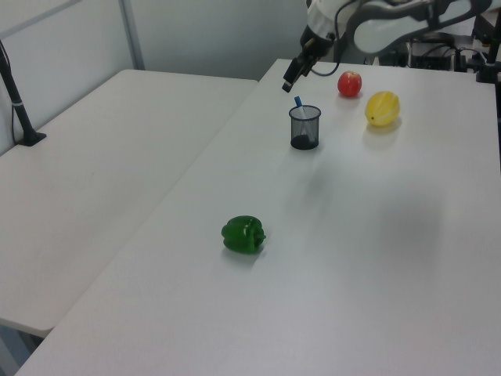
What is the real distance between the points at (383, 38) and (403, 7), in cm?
6.3
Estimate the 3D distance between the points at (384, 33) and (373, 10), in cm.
4.7
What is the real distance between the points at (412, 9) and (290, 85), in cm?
35.2
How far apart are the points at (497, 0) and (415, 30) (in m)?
0.141
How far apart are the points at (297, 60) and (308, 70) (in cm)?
13.5
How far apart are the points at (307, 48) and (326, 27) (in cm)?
7.6
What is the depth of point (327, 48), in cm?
107.3
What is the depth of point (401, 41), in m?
0.906
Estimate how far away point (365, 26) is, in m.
0.897
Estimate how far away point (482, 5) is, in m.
0.832
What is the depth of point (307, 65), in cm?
111.5
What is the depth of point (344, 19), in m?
1.000
